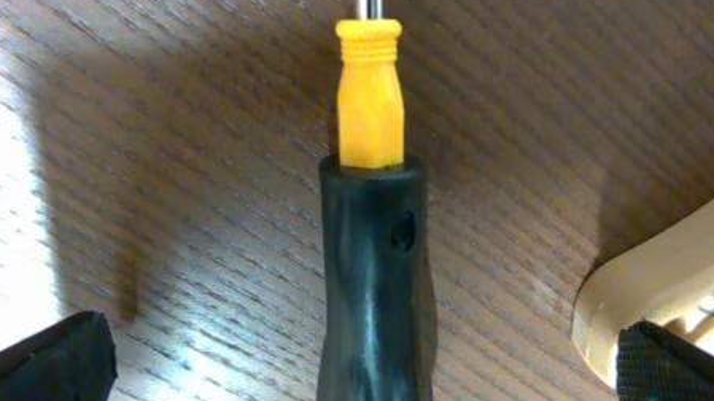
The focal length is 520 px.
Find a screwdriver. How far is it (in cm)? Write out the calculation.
Location: (374, 395)
Opposite edges: (322, 162), (420, 162)
Size in pixels = 420 − 322 = 98 px
Real size ≈ 1.7 cm
Distance = focal length × real size ÷ size in pixels = 520 × 1.7 ÷ 98 = 9.0 cm
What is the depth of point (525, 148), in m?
0.105
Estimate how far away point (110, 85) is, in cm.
8.9
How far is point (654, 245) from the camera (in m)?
0.111
